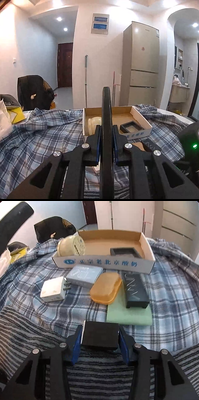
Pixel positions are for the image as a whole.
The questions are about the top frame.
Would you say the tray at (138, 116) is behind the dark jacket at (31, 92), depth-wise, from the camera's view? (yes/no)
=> No
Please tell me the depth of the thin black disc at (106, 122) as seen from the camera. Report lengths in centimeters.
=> About 10.1 cm
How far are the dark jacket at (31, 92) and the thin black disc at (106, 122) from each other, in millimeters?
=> About 1522 mm
